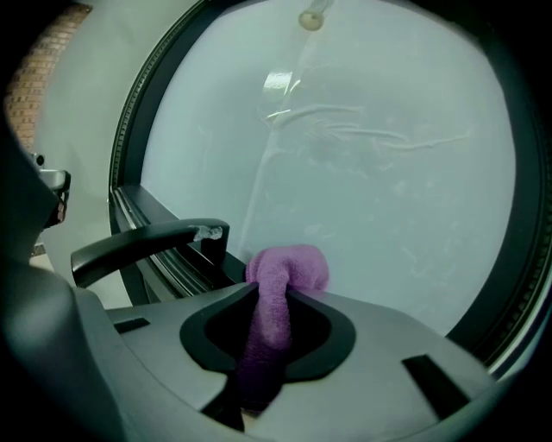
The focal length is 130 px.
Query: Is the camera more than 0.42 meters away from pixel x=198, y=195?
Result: No.
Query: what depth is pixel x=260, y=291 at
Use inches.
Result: Maybe 3.7 inches.
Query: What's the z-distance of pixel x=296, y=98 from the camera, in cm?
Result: I'd estimate 11.5 centimeters.
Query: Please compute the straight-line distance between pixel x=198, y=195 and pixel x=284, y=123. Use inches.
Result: They're about 6.1 inches apart.
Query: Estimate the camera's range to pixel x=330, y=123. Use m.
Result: That's 0.109 meters.
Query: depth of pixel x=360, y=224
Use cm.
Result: Pixel x=360, y=224 sits about 11.5 centimeters away.
